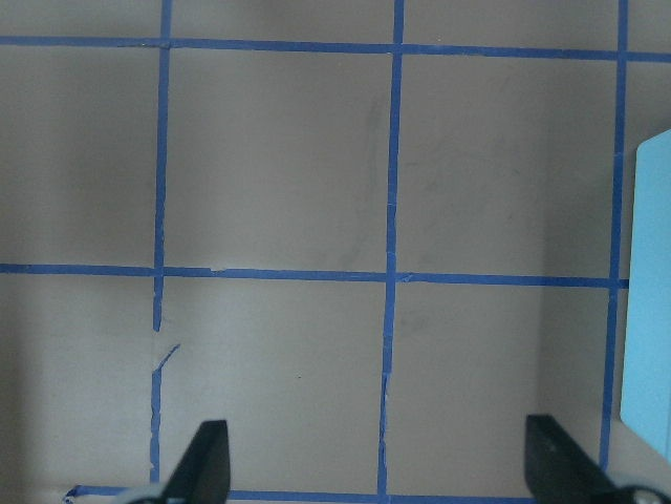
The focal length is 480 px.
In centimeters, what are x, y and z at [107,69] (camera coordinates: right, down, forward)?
(-24.6, -18.7, 50.7)

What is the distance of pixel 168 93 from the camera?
0.508 meters

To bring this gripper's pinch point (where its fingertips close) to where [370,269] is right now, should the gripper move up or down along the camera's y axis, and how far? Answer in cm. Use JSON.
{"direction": "up", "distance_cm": 3.8}

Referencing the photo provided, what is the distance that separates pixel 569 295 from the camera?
0.518 metres

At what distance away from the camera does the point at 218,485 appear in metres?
0.133

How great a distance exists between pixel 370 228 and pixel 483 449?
0.881ft

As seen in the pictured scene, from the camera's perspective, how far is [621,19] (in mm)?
508

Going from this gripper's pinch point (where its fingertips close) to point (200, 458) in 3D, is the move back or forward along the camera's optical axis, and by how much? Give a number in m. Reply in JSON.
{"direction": "back", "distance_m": 0.039}

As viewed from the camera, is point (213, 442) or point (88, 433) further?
point (88, 433)

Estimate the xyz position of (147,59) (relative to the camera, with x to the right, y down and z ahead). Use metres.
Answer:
(-0.204, -0.198, 0.507)

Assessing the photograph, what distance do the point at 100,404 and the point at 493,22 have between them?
582mm

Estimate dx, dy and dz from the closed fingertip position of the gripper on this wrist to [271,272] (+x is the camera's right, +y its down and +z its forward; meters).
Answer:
(-0.086, -0.035, 0.355)

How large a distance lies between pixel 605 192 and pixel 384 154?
239mm

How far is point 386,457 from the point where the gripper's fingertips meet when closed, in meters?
0.400

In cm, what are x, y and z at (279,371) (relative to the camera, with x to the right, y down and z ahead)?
(-6.7, 13.1, 51.8)

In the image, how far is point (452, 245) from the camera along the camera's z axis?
1.690 feet

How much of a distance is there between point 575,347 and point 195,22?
1.735 feet

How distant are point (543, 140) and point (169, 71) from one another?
1.313 feet

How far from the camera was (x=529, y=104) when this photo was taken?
20.10 inches

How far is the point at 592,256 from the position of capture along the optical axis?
0.517 metres

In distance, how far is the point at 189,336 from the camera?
517mm

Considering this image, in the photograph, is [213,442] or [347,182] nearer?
[213,442]

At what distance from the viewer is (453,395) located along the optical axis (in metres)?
0.520

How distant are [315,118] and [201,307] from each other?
0.233 metres

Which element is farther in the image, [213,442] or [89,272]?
[89,272]
